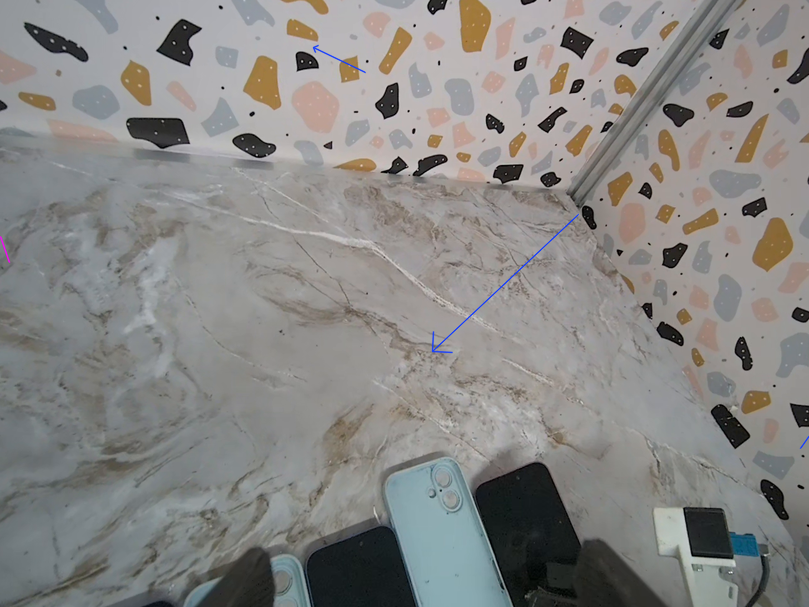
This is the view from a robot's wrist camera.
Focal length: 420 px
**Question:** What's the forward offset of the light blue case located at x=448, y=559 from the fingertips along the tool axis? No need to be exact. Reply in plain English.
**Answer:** It's 17cm.

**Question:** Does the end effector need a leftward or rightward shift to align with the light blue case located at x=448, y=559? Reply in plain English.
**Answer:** Confirmed: right.

